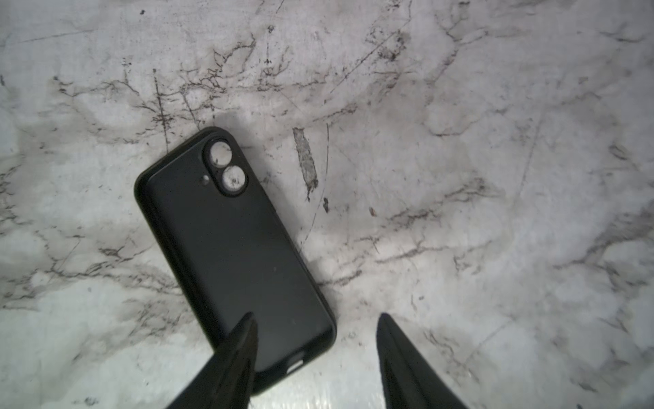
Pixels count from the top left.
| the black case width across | 7.7 centimetres |
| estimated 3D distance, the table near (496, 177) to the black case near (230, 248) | 17.9 centimetres |
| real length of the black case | 15.5 centimetres |
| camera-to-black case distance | 15.2 centimetres |
